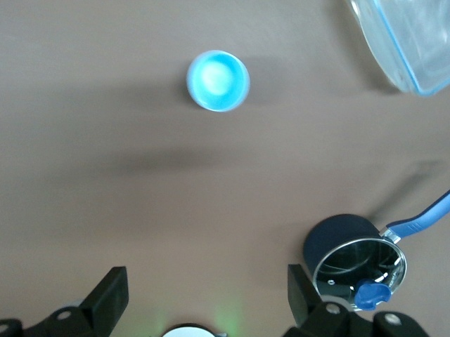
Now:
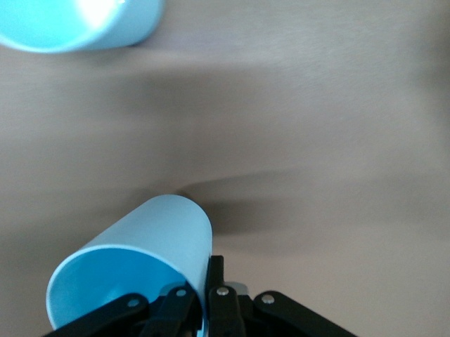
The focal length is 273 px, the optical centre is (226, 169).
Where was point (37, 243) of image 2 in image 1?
[132, 92]
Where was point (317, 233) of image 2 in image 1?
[281, 89]
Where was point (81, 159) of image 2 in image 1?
[164, 40]
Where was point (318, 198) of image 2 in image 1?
[282, 68]
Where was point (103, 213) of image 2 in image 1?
[171, 74]
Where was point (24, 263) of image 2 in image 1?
[123, 105]
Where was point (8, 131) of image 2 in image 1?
[128, 23]
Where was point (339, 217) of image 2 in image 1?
[292, 80]
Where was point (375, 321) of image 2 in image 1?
[311, 146]
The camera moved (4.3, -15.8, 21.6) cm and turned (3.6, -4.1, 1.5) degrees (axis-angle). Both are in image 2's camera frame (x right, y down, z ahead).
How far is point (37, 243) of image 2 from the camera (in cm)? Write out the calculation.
In image 1: (132, 92)
Lens distortion: small
With the camera's turn undone = (132, 92) rotated by (-3.6, 4.1, -1.5) degrees = (153, 114)
Parallax in y = 114 - 243 = -129 px
Pixels from centre = 114 - 169 = -55 px
Depth = (focal length * move down - pixels from centre * move ahead) / parallax = (273 * (-15.8) - (-55) * 21.6) / (-129) = (-4313.4 - (-1188)) / (-129) = -3125.4 / (-129) = 24.2 cm
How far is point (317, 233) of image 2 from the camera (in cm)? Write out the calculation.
In image 1: (281, 89)
Lens distortion: small
With the camera's turn undone = (281, 89) rotated by (-3.6, 4.1, -1.5) degrees = (299, 104)
Parallax in y = 104 - 233 = -129 px
Pixels from centre = 104 - 169 = -65 px
Depth = (focal length * move down - pixels from centre * move ahead) / parallax = (273 * (-15.8) - (-65) * 21.6) / (-129) = (-4313.4 - (-1404)) / (-129) = -2909.4 / (-129) = 22.6 cm
